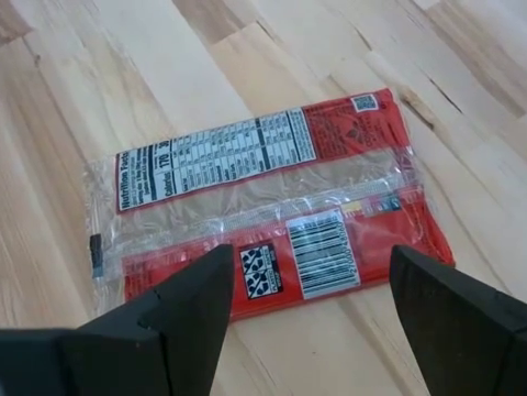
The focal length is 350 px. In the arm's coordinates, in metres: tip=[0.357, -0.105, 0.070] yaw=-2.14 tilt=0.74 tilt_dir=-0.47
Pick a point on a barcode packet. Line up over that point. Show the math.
Barcode packet: pixel (290, 185)
Where the gripper would land: (312, 288)
Offset right in the image ≈ -0.010 m
Offset up in the image ≈ 0.052 m
Image right, in the arm's axes = (cos(yaw), sin(yaw)) = (cos(-2.14), sin(-2.14)) = (-0.539, -0.842)
Image up, in the arm's axes = (-sin(yaw), cos(yaw)) = (0.842, -0.539)
Move = offset right × image right + offset up × image up = -0.010 × (-0.539, -0.842) + 0.052 × (0.842, -0.539) = (0.049, -0.020) m
Goal = tip + move = (0.357, -0.105) + (0.049, -0.020) = (0.406, -0.125) m
Length of the move = √(0.049² + (-0.020)²) = 0.053 m
Lined up already (within 0.02 m)? 0.053 ≥ 0.02, so no
